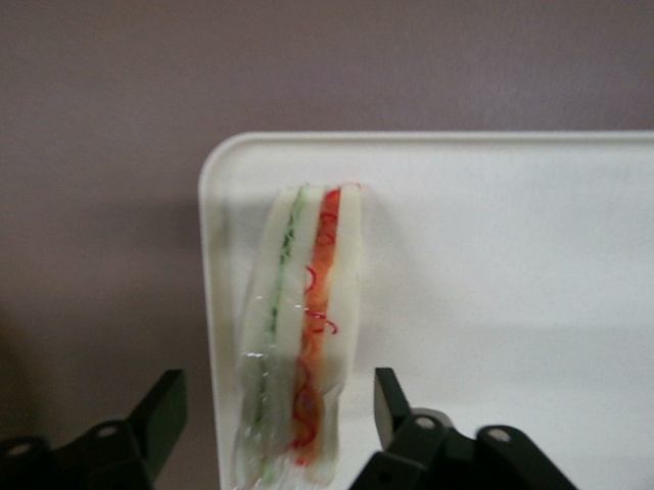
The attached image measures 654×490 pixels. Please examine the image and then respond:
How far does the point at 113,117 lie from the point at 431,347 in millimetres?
242

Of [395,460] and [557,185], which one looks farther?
[557,185]

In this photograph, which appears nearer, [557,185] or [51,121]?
[557,185]

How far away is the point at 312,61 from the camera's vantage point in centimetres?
22.1

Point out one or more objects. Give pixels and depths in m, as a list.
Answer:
- tray [511, 287]: 0.231 m
- sandwich [298, 338]: 0.180 m

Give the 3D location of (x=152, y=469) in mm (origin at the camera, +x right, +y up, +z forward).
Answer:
(-53, -66, 118)

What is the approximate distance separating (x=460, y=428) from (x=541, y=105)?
0.199 m

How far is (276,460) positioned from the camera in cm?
16.8

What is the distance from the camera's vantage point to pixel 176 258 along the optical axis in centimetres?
25.7

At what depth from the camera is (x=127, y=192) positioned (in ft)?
0.825

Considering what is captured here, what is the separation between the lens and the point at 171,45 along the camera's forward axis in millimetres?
229

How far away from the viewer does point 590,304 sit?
0.747 feet

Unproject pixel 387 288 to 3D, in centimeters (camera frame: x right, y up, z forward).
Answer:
(3.5, -2.3, 24.1)

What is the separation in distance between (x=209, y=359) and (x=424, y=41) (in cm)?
23.7

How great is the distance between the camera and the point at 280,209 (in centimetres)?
22.4

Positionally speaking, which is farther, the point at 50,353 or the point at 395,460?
the point at 50,353

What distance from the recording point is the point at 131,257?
26.1 cm

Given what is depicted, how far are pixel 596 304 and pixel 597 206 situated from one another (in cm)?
5.7
